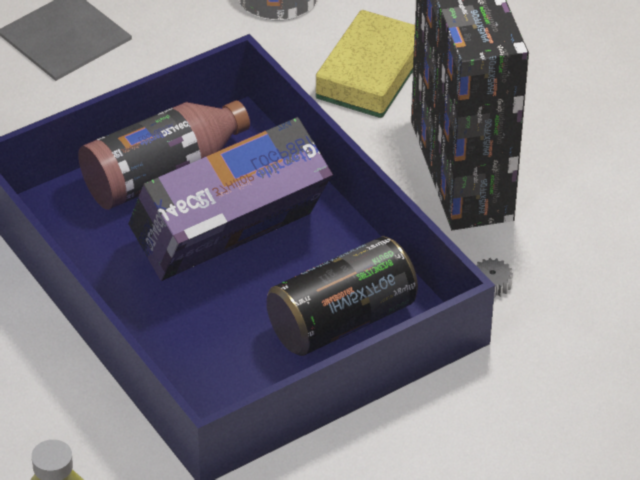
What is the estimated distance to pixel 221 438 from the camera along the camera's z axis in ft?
6.722

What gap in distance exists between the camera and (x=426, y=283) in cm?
223.9

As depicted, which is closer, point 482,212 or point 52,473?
point 52,473

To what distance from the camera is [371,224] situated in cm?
229.0

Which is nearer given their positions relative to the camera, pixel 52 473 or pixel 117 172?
pixel 52 473

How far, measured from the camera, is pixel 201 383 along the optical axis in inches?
84.76

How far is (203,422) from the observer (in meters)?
2.026

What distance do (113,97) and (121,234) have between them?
0.132 m

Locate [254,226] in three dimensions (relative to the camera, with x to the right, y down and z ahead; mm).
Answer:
(-59, -12, 2242)

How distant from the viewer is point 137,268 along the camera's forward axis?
2251 mm

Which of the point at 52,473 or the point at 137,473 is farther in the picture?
the point at 137,473

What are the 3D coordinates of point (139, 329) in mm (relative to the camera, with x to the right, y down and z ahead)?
(-160, 79, 2198)

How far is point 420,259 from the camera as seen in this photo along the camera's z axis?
223.0cm

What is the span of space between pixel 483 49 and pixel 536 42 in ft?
1.103

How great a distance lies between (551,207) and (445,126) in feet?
0.467

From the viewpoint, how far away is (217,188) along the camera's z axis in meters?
2.194

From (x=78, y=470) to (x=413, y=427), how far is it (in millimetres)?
288

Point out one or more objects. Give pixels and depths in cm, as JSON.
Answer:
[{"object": "can", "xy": [342, 295], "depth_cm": 214.7}, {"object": "bottle", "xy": [156, 149], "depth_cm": 228.1}]
